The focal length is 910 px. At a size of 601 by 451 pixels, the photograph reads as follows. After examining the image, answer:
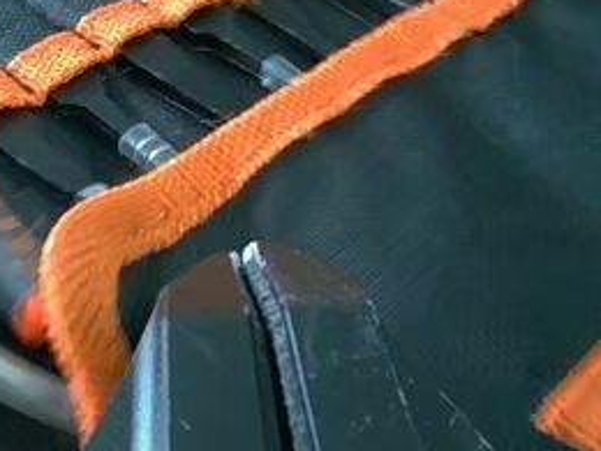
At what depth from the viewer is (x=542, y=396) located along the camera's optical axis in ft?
0.38

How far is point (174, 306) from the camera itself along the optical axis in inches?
3.28

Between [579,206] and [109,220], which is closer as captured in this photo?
[109,220]

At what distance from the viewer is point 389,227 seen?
128mm

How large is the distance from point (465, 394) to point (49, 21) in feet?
0.30

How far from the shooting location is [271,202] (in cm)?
12.8

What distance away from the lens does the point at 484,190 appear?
0.14 meters

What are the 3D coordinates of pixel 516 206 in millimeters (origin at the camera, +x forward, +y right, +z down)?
(137, 31, -3)

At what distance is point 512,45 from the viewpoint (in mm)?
165

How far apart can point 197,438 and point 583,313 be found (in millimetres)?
75

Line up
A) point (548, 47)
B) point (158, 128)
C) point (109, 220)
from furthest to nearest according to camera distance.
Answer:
point (548, 47), point (158, 128), point (109, 220)

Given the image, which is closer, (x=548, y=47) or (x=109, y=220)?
(x=109, y=220)

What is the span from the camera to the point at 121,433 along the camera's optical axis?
6.9 cm

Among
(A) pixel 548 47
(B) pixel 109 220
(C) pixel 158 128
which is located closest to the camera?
(B) pixel 109 220

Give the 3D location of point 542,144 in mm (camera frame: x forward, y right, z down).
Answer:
(149, 37, -13)

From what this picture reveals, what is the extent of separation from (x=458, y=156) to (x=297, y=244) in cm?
3.4

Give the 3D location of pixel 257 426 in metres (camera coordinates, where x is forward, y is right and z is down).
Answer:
(0.067, -0.003, 0.014)

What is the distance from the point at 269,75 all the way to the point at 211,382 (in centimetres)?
8.9

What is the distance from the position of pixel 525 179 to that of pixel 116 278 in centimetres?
6.7

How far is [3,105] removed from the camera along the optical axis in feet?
0.43

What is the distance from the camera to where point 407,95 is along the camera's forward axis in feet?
0.49

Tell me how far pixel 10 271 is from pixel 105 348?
1.8cm

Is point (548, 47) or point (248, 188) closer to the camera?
point (248, 188)
